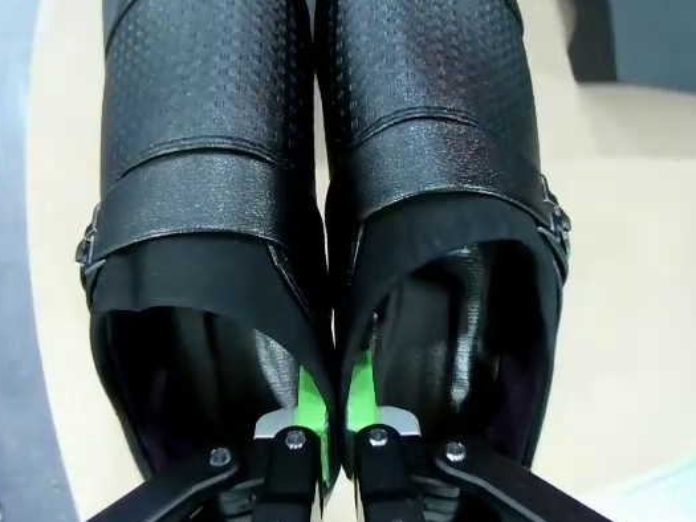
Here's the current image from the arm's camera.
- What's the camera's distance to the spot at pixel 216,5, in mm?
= 129
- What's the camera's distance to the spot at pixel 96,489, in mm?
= 352
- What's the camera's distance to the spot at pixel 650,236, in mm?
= 406
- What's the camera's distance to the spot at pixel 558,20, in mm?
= 396
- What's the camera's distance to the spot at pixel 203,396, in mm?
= 144
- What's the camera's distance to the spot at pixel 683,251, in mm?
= 411
